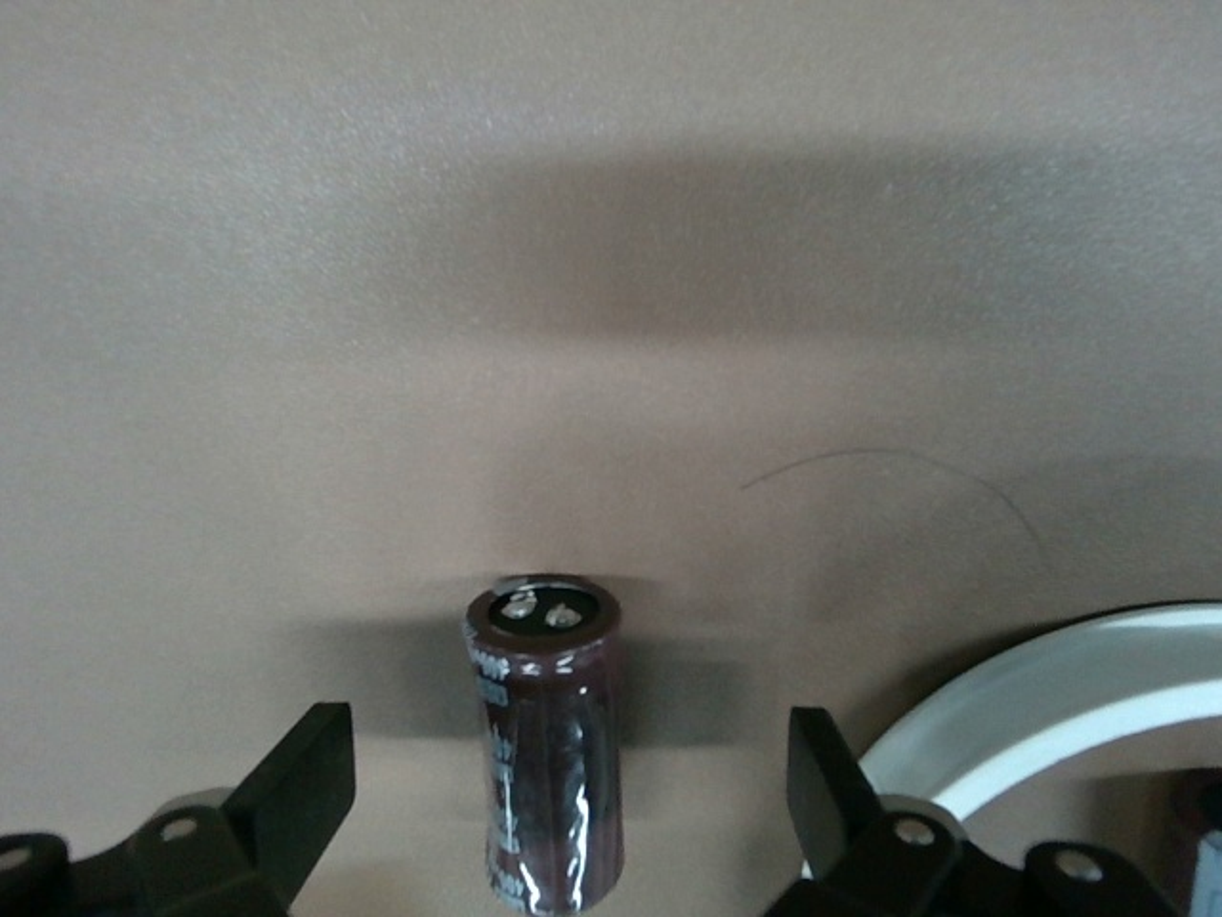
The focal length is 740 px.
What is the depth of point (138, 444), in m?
0.146
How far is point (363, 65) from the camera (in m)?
0.125
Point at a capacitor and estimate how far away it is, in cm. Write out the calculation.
Location: (541, 736)
Endpoints: (487, 746), (619, 744)
Size in the image = sqrt((619 - 487)^2 + (746 - 744)^2) = 132 px
True size ≈ 2.6 cm
Distance = focal length * true size / size in the image = 740 * 2.6 / 132 = 14.6 cm
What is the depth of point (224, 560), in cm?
15.3
